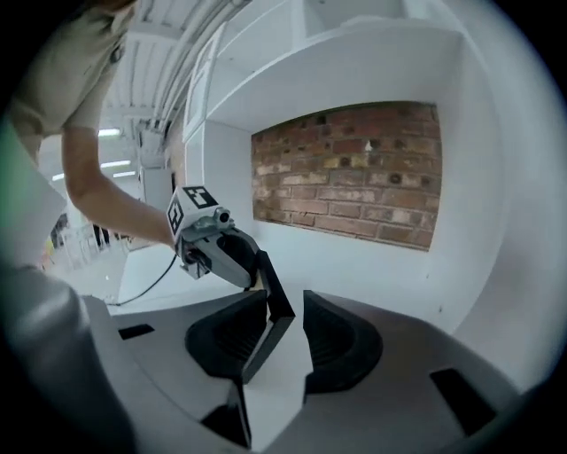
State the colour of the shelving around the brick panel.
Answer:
The shelving is white.
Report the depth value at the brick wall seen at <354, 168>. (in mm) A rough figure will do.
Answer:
419
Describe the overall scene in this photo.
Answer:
A gripper's dark jaws reach into a white shelving unit with a panel of exposed brick at the back. On the left, a person's arm holds another gripper device with black-and-white square markers on it. Behind them is a bright indoor space with ceiling lights.
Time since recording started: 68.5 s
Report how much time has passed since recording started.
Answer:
68.5 seconds
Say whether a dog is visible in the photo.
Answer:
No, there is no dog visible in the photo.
